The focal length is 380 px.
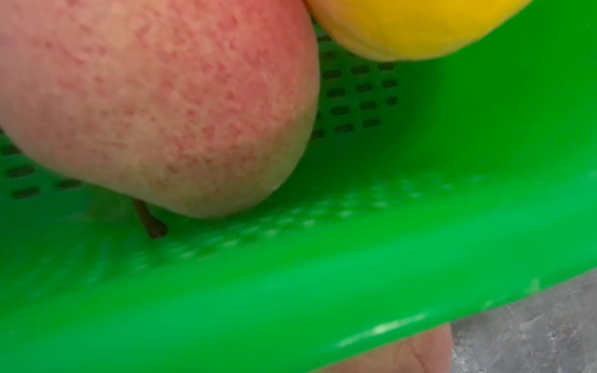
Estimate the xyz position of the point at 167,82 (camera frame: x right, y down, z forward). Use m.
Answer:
(-0.023, -0.017, 0.078)

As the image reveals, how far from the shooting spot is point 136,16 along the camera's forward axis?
0.251 ft

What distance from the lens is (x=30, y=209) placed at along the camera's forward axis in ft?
0.445

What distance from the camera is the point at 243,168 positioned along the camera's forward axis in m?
0.085

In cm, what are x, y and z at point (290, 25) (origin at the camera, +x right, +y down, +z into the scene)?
(-0.1, -3.1, 8.5)

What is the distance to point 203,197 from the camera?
0.287 ft

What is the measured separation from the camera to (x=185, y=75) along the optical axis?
3.06 inches

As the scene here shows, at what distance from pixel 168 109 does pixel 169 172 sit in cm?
1.2

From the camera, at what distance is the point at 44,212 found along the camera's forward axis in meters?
0.136

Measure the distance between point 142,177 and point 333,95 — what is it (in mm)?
82

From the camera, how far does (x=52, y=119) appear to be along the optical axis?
81 mm

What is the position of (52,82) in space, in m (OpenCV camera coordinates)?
(-0.042, -0.016, 0.079)

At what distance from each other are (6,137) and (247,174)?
92 millimetres

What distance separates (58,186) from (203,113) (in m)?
0.081

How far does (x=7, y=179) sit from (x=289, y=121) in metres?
0.099

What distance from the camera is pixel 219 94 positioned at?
3.13 inches

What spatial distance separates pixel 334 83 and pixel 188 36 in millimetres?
77

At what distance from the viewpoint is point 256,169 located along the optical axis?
0.086 m
